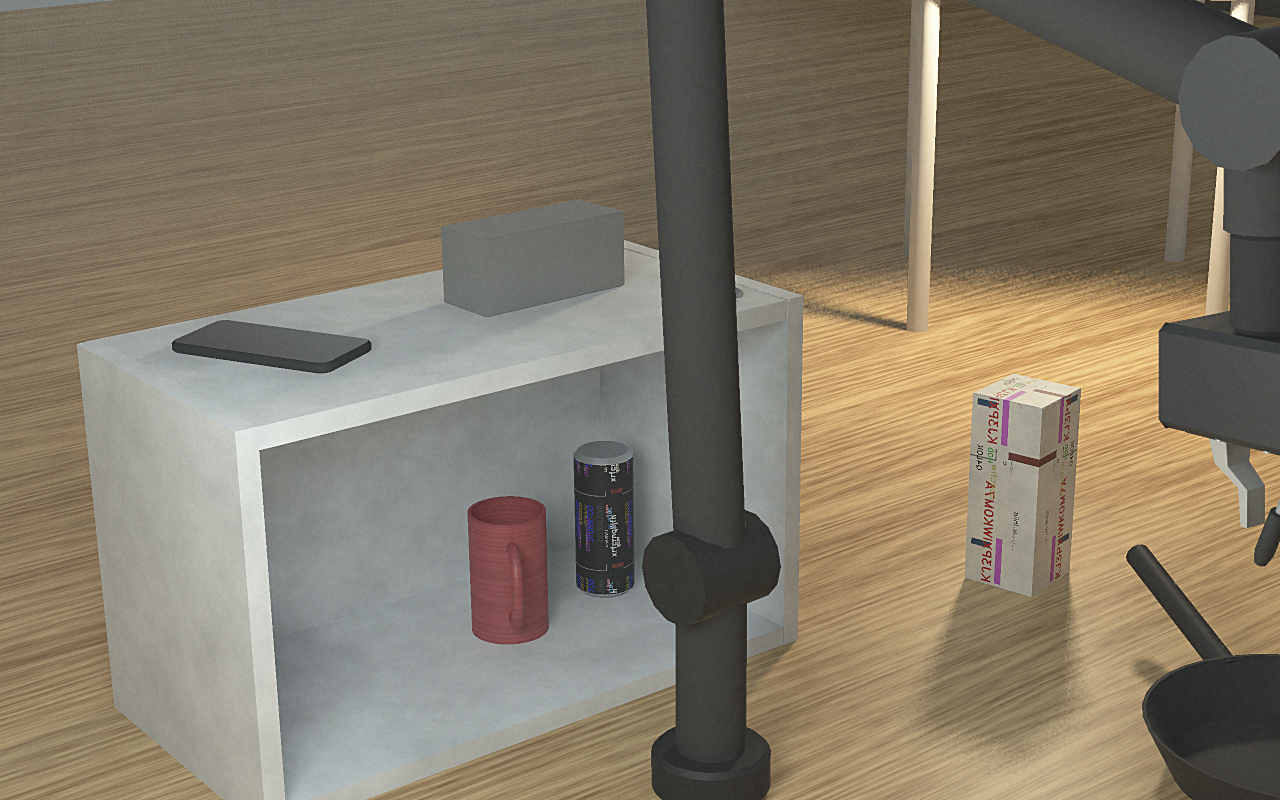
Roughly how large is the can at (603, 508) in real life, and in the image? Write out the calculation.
Actual size ≈ 14.1 cm
Opposite edges: (602, 441), (606, 597)
Size in the image = √((606 − 602)² + (597 − 441)²) = 156 px
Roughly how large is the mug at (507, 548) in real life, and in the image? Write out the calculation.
Actual size ≈ 12.9 cm
Opposite edges: (505, 496), (511, 644)
Size in the image = √((511 − 505)² + (644 − 496)²) = 148 px
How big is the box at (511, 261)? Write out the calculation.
Actual size ≈ 15.5 cm
Opposite edges: (443, 275), (623, 240)
Size in the image = √((623 − 443)² + (275 − 240)²) = 183 px
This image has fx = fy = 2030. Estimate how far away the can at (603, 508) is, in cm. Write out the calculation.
Distance = focal length × actual size ÷ size in the image = 2030 × 14.1 ÷ 156 = 183.5 cm
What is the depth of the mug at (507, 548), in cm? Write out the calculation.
Distance = focal length × actual size ÷ size in the image = 2030 × 12.9 ÷ 148 = 176.9 cm
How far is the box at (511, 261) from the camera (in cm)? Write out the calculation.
Distance = focal length × actual size ÷ size in the image = 2030 × 15.5 ÷ 183 = 171.9 cm
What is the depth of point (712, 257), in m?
1.396
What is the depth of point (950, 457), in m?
2.210
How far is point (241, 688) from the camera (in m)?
1.461
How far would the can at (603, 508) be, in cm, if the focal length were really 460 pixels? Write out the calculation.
Distance = focal length × actual size ÷ size in the image = 460 × 14.1 ÷ 156 = 41.6 cm
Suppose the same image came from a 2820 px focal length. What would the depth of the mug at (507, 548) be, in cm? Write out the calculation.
Distance = focal length × actual size ÷ size in the image = 2820 × 12.9 ÷ 148 = 245.8 cm
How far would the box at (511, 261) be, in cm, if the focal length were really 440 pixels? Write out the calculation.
Distance = focal length × actual size ÷ size in the image = 440 × 15.5 ÷ 183 = 37.3 cm
